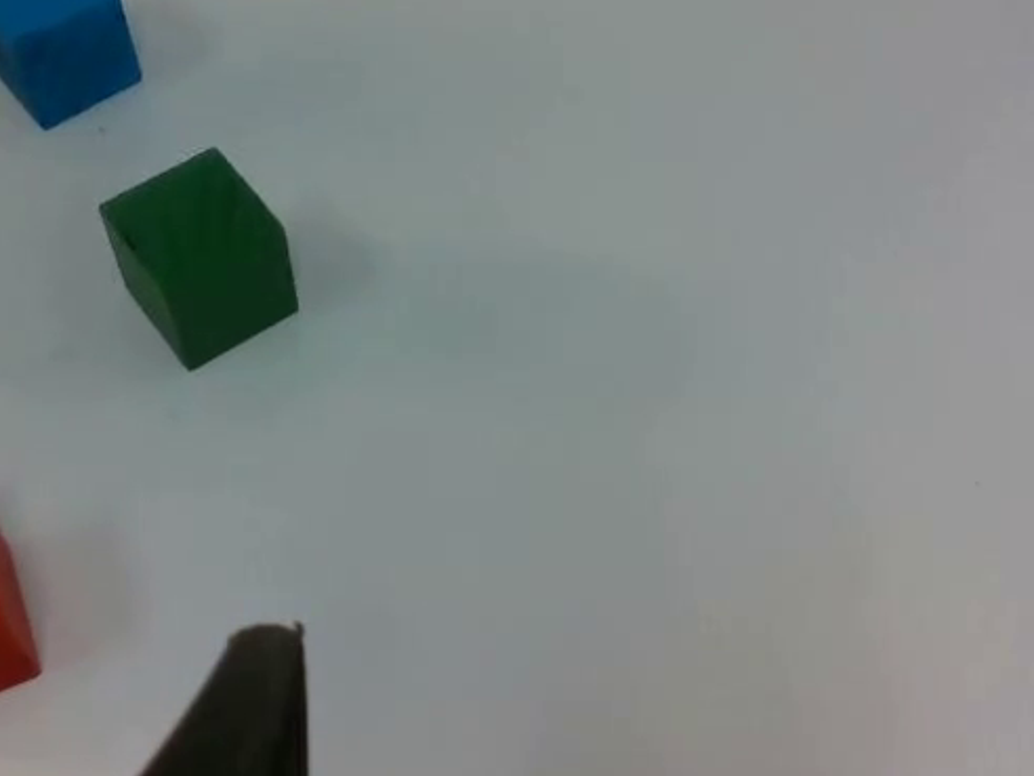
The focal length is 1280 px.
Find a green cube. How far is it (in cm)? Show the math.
Location: (200, 247)
Edges: (161, 173), (246, 338)
Apparent size = sqrt((246 - 161)^2 + (338 - 173)^2) = 186 px
Real size ≈ 6.7 cm
Distance from the camera = focal length * real size / apparent size = 1280 * 6.7 / 186 = 46.1 cm
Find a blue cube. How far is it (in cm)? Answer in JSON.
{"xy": [47, 13], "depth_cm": 50.7}
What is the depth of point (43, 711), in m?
0.407
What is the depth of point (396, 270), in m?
0.496
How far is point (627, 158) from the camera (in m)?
0.523
